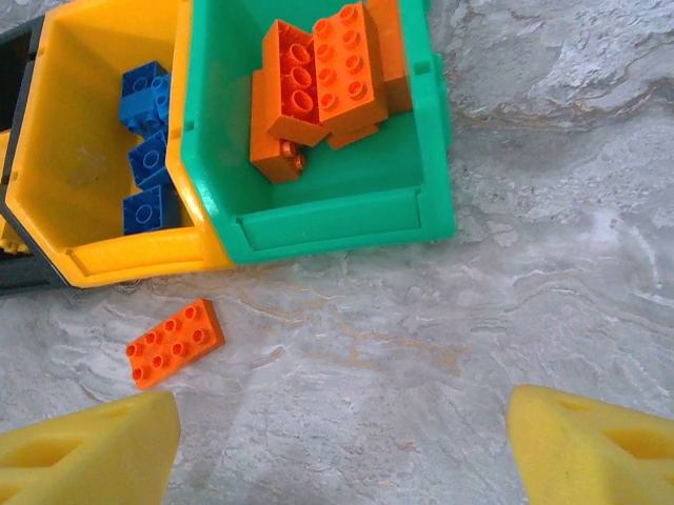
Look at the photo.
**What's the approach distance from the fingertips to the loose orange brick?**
About 0.14 metres.

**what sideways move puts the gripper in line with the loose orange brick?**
Maybe 0.10 metres left.

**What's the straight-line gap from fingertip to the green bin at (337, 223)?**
It measures 0.12 metres.

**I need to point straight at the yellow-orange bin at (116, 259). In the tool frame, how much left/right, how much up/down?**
Move 0.13 metres left and 0.04 metres down.

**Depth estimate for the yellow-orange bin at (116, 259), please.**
Roughly 0.25 metres.

